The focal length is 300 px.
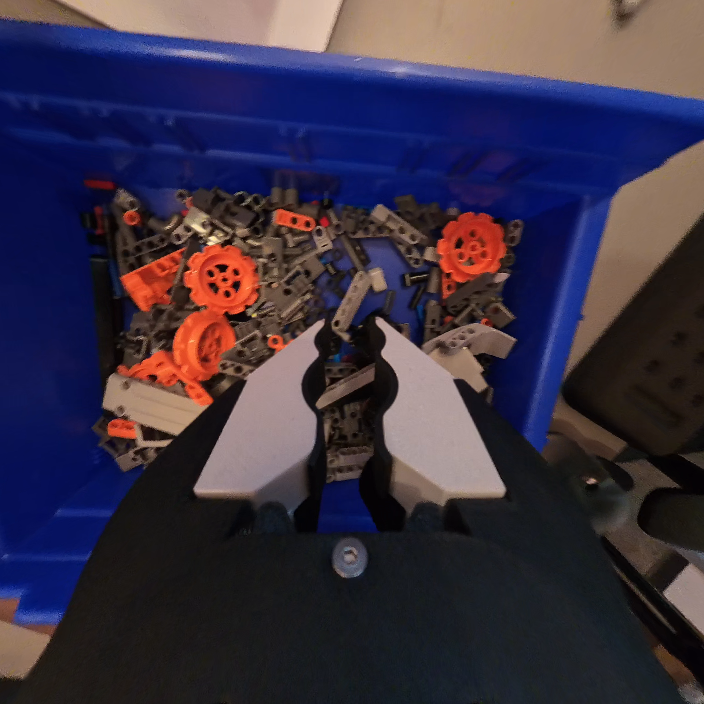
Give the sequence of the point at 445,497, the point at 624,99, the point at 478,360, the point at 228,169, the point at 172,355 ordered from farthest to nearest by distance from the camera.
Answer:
the point at 478,360, the point at 172,355, the point at 228,169, the point at 624,99, the point at 445,497

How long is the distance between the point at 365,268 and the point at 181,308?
0.115 m

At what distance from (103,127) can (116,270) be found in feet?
0.296

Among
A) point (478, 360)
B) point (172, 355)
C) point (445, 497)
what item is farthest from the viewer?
point (478, 360)

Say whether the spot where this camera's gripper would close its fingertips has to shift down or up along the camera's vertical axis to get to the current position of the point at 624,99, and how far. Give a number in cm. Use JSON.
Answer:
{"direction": "up", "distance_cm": 5.8}

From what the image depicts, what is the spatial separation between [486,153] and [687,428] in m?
0.247

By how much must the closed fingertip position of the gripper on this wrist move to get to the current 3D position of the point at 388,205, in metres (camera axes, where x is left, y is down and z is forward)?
(-0.021, -0.070, 0.020)

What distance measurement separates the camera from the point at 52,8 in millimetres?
155

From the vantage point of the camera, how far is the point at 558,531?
0.056 m

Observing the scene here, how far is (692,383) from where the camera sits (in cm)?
20.0

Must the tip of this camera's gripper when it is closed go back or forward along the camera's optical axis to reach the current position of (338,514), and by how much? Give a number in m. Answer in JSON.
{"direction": "forward", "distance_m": 0.037}

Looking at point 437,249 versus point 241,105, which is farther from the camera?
point 437,249

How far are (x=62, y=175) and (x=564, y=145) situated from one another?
9.36 inches

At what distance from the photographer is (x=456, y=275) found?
17.8cm

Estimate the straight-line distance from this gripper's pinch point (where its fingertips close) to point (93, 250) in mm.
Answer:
165

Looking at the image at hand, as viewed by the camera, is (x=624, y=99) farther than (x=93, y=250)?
No

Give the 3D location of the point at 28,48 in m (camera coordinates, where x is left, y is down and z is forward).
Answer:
(0.089, -0.083, 0.081)

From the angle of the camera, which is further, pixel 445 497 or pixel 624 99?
pixel 624 99

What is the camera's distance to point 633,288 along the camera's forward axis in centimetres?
20.4

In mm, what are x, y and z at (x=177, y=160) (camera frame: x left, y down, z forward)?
(82, -90, 139)

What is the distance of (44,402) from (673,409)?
0.392 metres

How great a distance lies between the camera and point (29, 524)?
15.7 cm

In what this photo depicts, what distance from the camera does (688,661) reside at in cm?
23.4

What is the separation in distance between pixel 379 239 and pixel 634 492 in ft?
4.851

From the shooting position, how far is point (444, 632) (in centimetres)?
4.1

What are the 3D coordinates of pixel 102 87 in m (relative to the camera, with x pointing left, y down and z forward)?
(0.080, -0.084, 0.094)

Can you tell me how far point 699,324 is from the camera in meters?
0.190
